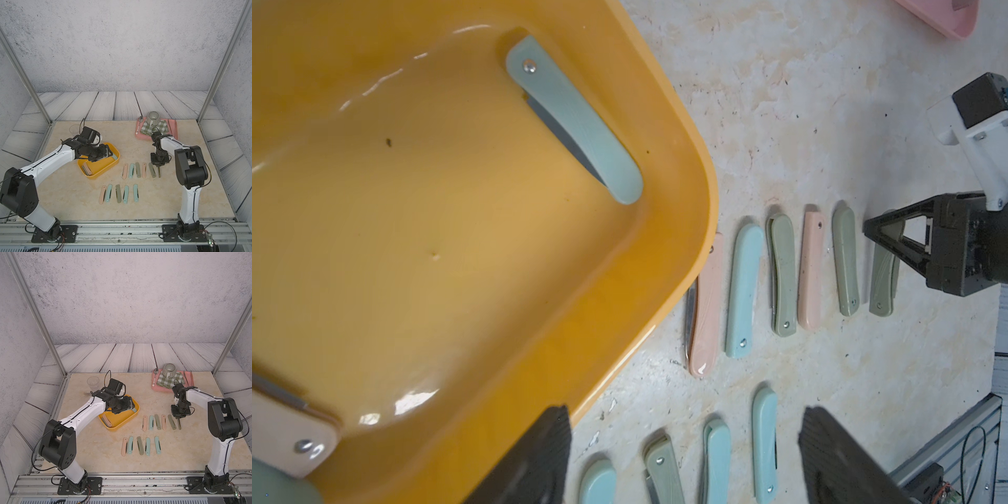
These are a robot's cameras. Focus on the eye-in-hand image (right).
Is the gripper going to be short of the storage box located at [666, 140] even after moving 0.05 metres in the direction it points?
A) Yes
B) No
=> A
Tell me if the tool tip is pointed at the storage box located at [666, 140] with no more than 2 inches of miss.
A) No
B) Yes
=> B
